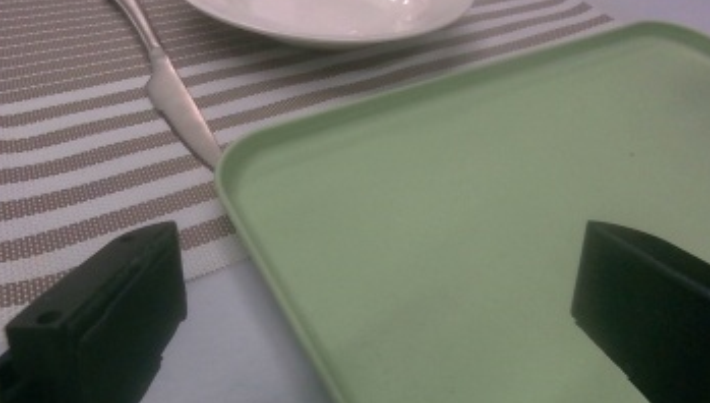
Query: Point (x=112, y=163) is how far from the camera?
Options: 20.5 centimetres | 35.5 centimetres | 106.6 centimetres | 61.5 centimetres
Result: 20.5 centimetres
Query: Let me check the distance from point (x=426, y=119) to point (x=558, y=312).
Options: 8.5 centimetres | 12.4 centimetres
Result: 12.4 centimetres
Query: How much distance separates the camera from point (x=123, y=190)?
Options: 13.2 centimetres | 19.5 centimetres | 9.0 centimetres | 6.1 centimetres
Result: 19.5 centimetres
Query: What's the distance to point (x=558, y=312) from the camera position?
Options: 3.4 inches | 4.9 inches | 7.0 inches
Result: 7.0 inches
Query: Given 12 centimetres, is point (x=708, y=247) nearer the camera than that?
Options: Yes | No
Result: No
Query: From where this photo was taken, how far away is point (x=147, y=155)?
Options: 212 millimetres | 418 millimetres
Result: 212 millimetres
